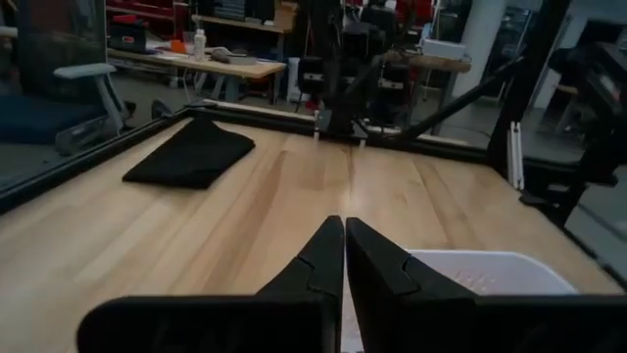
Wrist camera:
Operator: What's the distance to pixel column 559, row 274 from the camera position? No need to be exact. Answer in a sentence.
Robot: The camera is 39 centimeters from pixel column 559, row 274.
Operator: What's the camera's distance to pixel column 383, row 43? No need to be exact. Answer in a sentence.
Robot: It's roughly 51 centimeters from the lens.
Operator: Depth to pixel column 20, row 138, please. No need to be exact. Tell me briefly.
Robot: Somewhere near 147 centimeters.
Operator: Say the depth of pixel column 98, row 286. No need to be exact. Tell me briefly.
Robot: 28 centimeters, roughly.
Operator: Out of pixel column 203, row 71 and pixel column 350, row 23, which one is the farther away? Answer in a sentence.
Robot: Pixel column 203, row 71 is further away.
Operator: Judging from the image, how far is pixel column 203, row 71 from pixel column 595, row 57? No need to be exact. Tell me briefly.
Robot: Looks like 200 centimeters.
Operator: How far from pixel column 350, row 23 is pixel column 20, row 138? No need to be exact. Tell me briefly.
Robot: Looks like 173 centimeters.
